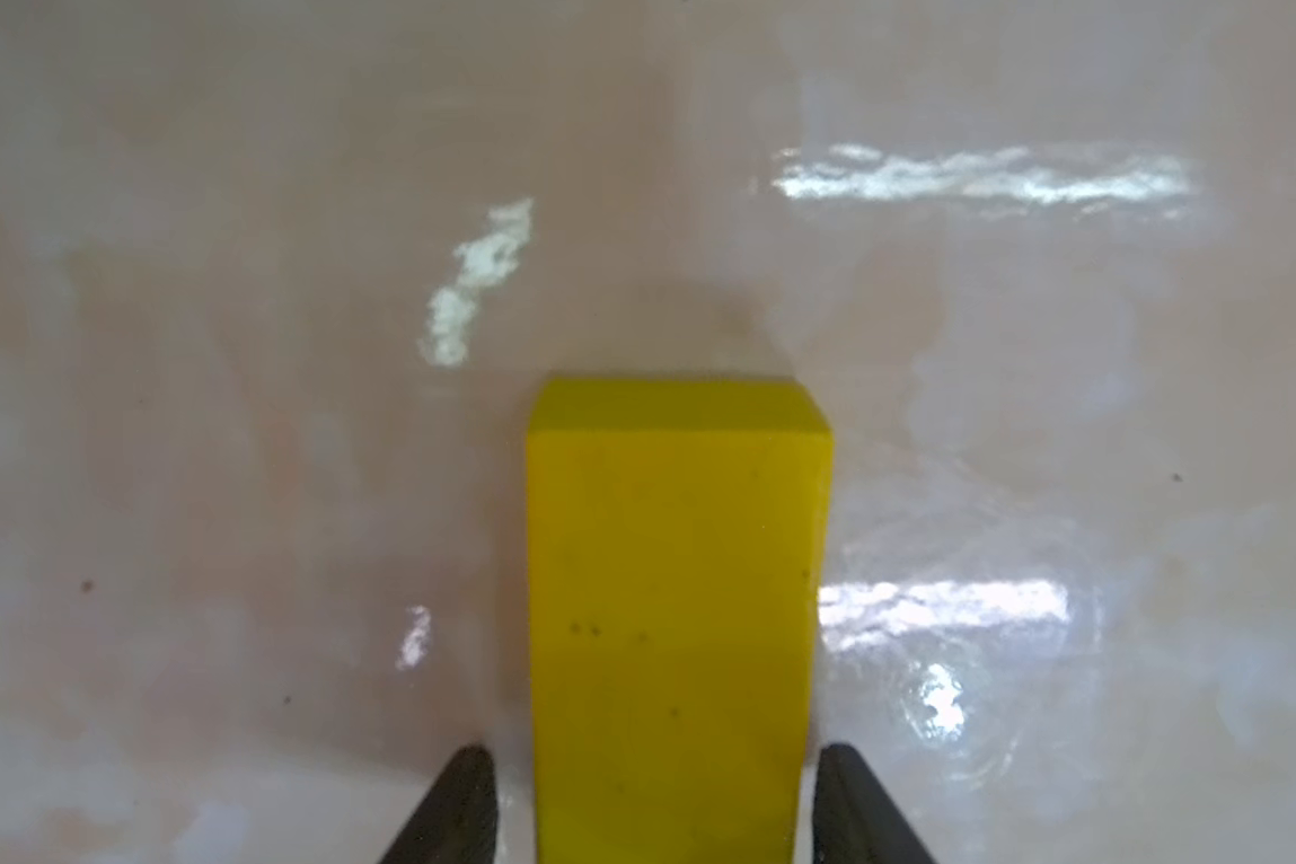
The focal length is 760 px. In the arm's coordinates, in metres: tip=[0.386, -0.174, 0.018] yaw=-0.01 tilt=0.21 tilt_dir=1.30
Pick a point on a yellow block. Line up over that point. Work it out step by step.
Yellow block: pixel (677, 663)
Where the gripper would land: (663, 781)
Offset right in the picture ≈ 0.001 m
Offset up in the picture ≈ 0.026 m
Picture right, in the arm's axes = (cos(yaw), sin(yaw)) = (cos(-0.01), sin(-0.01)) = (1.000, -0.010)
Picture up, in the arm's axes = (-sin(yaw), cos(yaw)) = (0.010, 1.000)
Move = offset right · picture right + offset up · picture up = 0.001 · (1.000, -0.010) + 0.026 · (0.010, 1.000) = (0.001, 0.026) m
New position = tip + move = (0.386, -0.174) + (0.001, 0.026) = (0.387, -0.148) m
Length of the move = √(0.001² + 0.026²) = 0.026 m
Lined up before the move (within 0.02 m)? 0.026 ≥ 0.02, so no
